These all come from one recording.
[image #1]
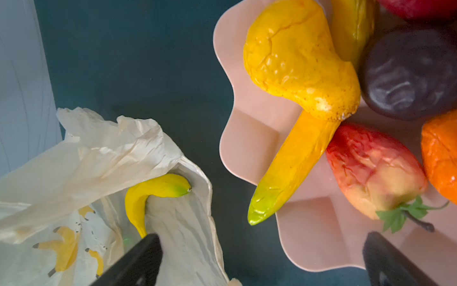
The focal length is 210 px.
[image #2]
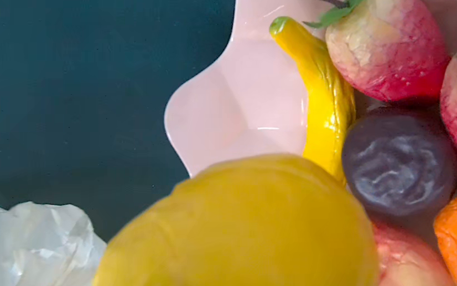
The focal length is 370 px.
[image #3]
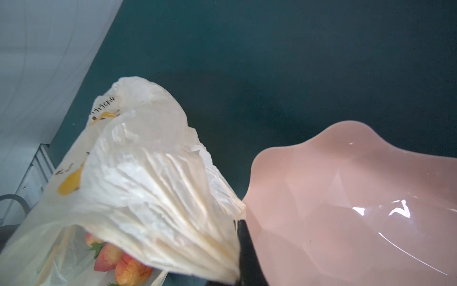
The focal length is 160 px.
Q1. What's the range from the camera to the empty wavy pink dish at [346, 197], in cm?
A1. 19.8 cm.

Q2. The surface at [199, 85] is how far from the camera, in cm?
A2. 32.8 cm.

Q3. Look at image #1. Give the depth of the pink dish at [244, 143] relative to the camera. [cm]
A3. 19.4 cm.

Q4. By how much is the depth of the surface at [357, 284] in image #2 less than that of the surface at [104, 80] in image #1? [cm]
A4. 35.2 cm.

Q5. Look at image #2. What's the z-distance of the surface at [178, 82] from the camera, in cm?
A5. 31.4 cm.

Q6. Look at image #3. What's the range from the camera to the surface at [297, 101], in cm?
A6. 25.1 cm.

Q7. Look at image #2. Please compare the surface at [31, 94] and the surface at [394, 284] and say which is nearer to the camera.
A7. The surface at [394, 284].

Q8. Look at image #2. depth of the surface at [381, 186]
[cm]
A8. 19.5 cm.

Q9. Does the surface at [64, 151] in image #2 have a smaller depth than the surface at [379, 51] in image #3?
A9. No.

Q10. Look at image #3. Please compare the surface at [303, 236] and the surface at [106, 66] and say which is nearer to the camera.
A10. The surface at [303, 236].

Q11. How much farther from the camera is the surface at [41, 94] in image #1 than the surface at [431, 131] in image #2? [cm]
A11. 39.2 cm.

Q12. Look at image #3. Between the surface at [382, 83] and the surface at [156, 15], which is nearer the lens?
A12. The surface at [382, 83].

